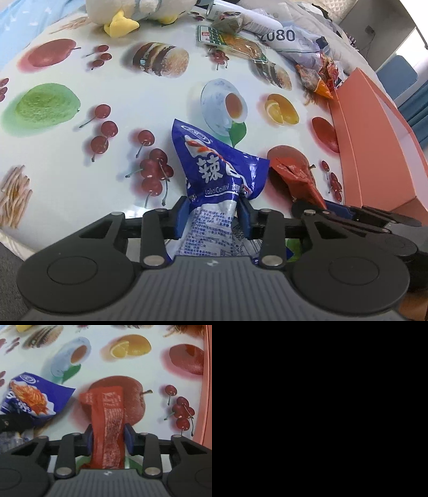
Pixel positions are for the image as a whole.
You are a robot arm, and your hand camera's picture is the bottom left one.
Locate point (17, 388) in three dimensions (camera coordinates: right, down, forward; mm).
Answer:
(-116, -25, 172)

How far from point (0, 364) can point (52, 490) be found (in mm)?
351

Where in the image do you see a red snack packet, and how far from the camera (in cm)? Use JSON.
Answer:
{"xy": [108, 420], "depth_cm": 13.0}

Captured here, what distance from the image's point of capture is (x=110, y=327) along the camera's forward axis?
29.1cm

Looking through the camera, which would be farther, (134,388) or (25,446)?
(134,388)

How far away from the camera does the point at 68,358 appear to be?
257 millimetres

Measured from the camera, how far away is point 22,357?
0.28 meters

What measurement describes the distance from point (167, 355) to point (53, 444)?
23.3 centimetres

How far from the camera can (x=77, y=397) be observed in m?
0.21

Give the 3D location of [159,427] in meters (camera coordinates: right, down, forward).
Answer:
(0.064, 0.021, 0.176)

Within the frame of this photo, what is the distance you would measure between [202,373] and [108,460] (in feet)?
0.67

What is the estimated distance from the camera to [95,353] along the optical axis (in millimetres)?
255

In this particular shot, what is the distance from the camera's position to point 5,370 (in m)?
0.27

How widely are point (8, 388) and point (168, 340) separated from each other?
12.60 inches

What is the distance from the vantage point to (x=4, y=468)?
0.05 metres

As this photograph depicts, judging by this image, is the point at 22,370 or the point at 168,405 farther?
the point at 22,370

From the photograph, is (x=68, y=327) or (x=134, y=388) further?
(x=68, y=327)

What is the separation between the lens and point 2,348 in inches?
12.47
